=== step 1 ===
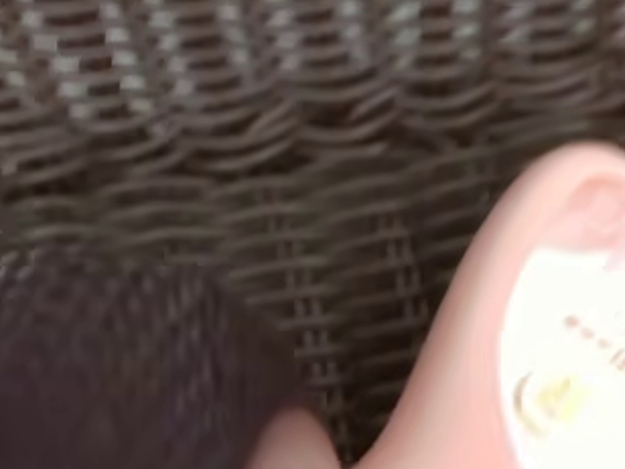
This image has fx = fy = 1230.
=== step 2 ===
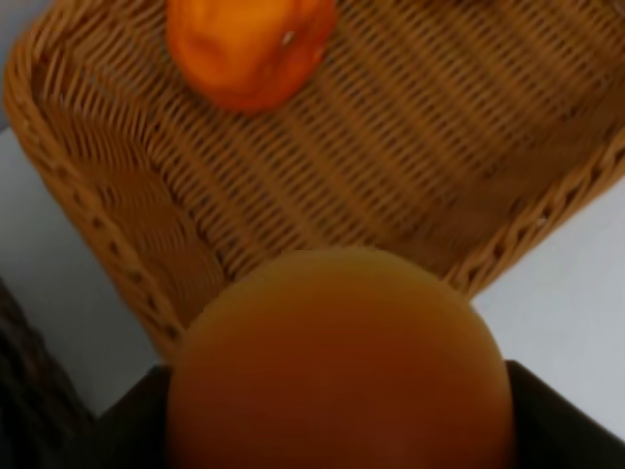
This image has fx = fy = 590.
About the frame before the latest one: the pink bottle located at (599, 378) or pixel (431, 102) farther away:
pixel (431, 102)
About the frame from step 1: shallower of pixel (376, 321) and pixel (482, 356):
pixel (482, 356)
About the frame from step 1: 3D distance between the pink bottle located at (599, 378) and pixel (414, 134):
8 cm
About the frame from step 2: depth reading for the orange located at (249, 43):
24 cm
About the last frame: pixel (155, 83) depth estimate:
29 cm
